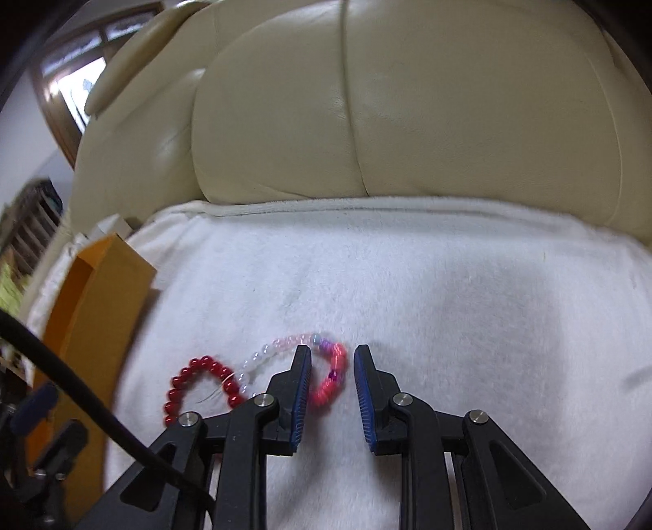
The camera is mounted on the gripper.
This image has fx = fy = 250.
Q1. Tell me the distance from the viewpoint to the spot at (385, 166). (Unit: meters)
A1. Estimated at 0.184 m.

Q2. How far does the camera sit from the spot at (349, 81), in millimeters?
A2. I'd say 156 mm.

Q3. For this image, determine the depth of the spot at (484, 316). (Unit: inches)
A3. Approximately 5.0 in.

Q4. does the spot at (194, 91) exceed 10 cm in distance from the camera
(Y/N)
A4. Y

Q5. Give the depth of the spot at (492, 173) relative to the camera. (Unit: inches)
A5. It's roughly 6.2 in from the lens.

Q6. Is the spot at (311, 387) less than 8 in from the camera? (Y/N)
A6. Y

